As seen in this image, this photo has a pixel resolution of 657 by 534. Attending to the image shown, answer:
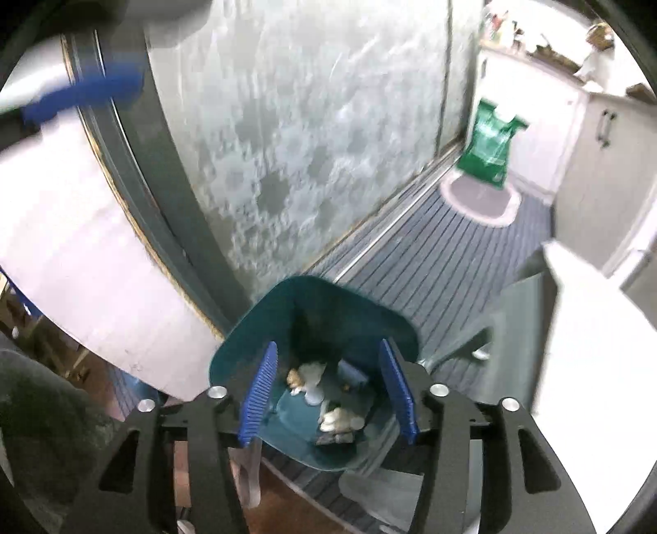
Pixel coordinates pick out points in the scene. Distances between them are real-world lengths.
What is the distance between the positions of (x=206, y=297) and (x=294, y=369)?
27.9 cm

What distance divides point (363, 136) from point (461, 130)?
1.091 meters

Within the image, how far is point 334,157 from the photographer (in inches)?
17.09

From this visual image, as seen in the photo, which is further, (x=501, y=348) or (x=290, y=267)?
(x=290, y=267)

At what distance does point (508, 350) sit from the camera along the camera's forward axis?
0.158 m

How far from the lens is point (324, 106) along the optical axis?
0.344 meters

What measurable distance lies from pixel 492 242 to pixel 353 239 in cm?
55.9

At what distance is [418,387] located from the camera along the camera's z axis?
79 mm

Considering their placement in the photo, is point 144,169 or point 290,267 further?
point 290,267

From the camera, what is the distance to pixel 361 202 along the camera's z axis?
608mm

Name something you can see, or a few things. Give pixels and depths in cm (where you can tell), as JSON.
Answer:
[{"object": "teal bin", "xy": [263, 316], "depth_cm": 35.9}, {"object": "frosted glass door", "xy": [312, 135]}, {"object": "floor", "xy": [444, 246], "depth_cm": 77.7}]

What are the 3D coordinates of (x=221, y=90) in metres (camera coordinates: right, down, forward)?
(-0.123, -0.215, 0.212)

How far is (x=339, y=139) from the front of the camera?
1.375ft

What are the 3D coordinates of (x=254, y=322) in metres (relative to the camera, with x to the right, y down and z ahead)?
(-0.105, 0.065, 0.347)

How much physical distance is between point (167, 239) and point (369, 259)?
589 millimetres

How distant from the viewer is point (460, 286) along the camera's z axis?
678 millimetres

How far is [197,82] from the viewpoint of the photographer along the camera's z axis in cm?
18.4

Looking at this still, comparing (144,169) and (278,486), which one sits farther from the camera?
(278,486)
